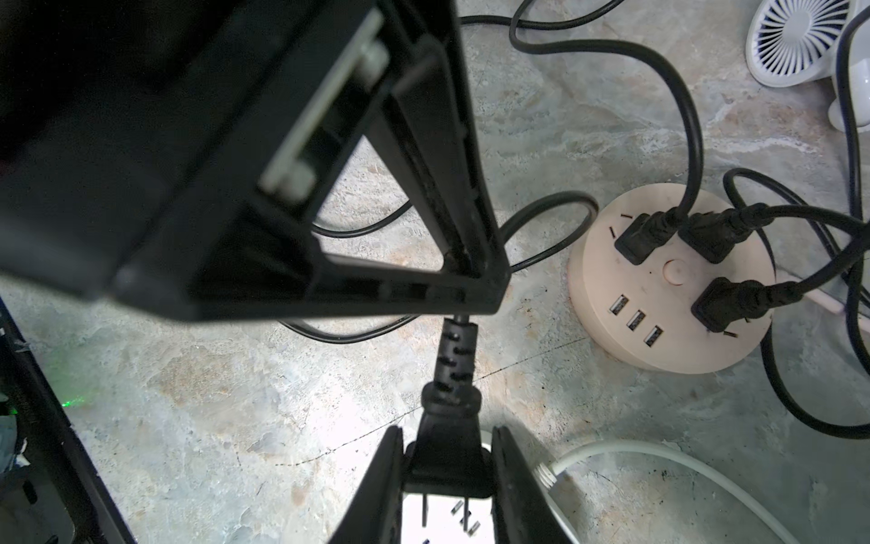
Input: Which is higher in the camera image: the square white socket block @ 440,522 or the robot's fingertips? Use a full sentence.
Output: In the camera image, the robot's fingertips appear higher than the square white socket block @ 440,522.
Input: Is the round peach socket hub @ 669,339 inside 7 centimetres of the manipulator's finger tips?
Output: nope
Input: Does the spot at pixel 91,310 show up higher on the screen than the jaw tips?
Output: Yep.
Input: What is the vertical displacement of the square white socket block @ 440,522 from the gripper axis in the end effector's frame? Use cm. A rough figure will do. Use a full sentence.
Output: Looking through the wrist camera, the vertical separation between the gripper's forward line and the square white socket block @ 440,522 is 10 centimetres down.
